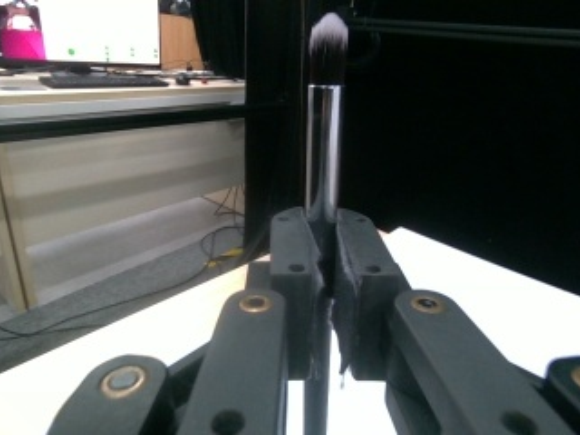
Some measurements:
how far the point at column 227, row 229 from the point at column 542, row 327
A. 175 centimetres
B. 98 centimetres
A
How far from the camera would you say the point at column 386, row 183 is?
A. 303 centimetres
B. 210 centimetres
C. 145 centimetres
C
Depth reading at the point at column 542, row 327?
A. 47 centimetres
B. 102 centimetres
A
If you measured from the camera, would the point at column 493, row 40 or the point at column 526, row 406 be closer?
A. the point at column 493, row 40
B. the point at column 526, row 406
B
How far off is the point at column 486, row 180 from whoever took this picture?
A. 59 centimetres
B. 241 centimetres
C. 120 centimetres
C
